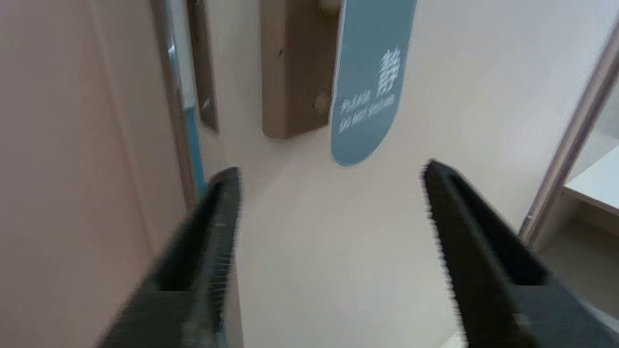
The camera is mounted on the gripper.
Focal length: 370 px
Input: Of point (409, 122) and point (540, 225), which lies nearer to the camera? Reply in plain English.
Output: Between point (409, 122) and point (540, 225), the one closer to the camera is point (409, 122).
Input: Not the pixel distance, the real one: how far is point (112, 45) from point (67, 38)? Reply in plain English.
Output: Between point (112, 45) and point (67, 38), the distance is 1.1 in.
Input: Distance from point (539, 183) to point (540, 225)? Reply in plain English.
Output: The 3D distance between point (540, 225) and point (539, 183) comes to 7.5 in.
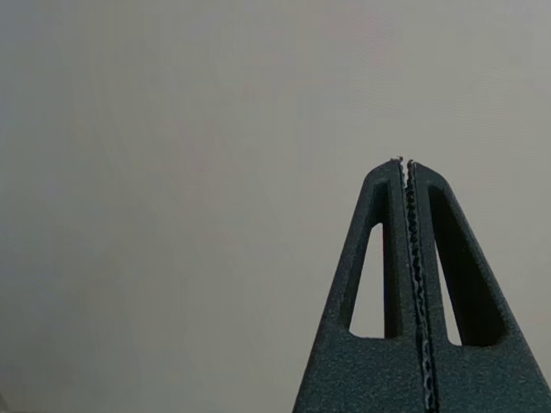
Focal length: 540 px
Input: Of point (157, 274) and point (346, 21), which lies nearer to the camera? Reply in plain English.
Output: Between point (157, 274) and point (346, 21), the one closer to the camera is point (346, 21).
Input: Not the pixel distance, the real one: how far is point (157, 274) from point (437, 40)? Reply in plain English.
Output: Between point (157, 274) and point (437, 40), the distance is 16.2 in.
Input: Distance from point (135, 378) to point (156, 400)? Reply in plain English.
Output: The 3D distance between point (156, 400) and point (135, 378) comes to 2.3 in.
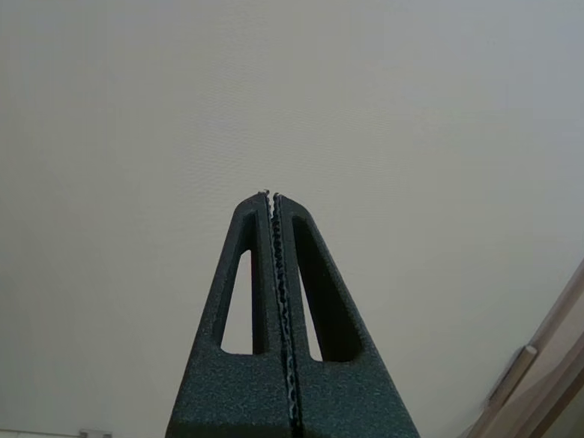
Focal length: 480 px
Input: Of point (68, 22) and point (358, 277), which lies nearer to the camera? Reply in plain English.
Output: Between point (68, 22) and point (358, 277), the one closer to the camera is point (68, 22).
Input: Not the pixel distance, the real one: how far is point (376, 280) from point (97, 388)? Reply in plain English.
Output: Between point (376, 280) and point (97, 388), the distance is 17.7 in.
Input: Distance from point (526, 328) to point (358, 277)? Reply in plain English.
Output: The 3D distance between point (358, 277) and point (526, 328) comes to 9.1 in.
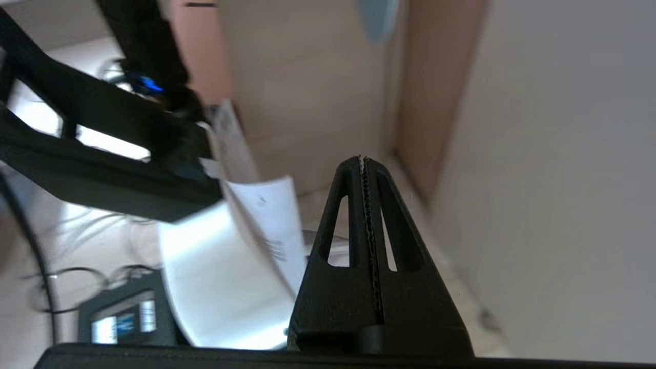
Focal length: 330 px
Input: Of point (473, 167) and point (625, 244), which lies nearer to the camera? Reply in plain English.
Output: Between point (473, 167) and point (625, 244), the one closer to the camera is point (625, 244).
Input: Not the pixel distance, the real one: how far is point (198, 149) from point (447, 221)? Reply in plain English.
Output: Between point (198, 149) and point (447, 221), the distance is 28.8 in.
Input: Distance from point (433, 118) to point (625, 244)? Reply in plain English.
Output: The 3D distance between point (625, 244) and point (433, 118) comes to 21.1 in.
